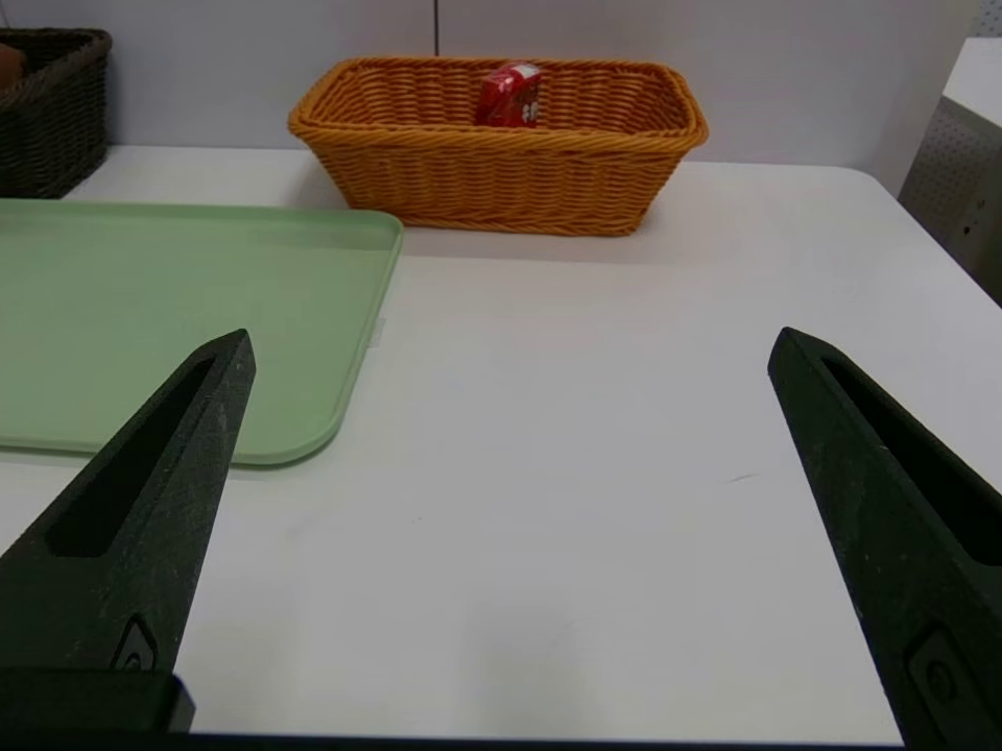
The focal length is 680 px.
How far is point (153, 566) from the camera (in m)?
0.08
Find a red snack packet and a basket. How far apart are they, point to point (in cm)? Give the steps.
Red snack packet: at (508, 100), depth: about 53.3 cm
Basket: at (558, 178), depth: about 47.3 cm
Difference in the image plane: about 8.5 cm
Depth difference = 53.3 - 47.3 = 6.0 cm
Total distance = sqrt(difference in the image plane^2 + depth difference^2) = sqrt(8.5^2 + 6.0^2) = 10.4 cm
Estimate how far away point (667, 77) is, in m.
0.53
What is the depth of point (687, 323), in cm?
42.5
